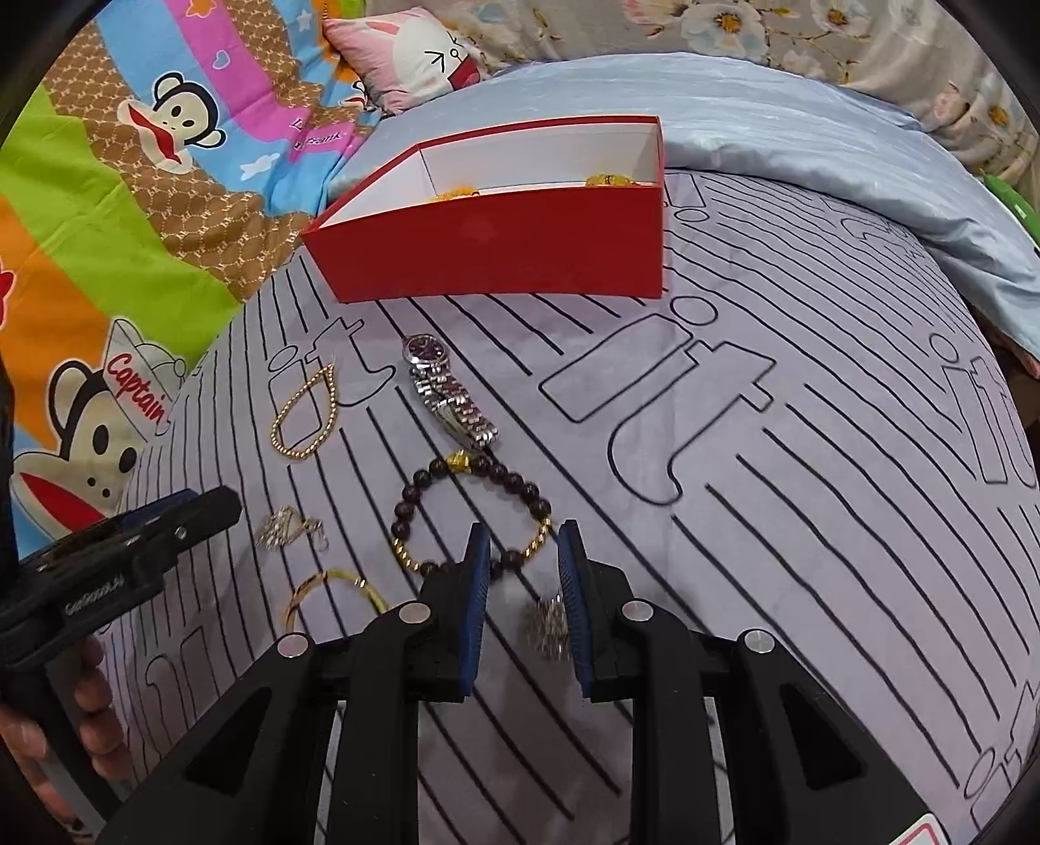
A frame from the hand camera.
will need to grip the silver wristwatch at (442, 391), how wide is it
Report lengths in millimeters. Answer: I'd say 20 mm.
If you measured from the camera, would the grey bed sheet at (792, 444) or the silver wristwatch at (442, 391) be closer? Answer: The grey bed sheet is the nearer one.
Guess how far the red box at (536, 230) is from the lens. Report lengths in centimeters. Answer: 18.4 cm.
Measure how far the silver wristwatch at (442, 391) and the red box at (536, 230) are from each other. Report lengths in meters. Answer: Close to 0.094 m.
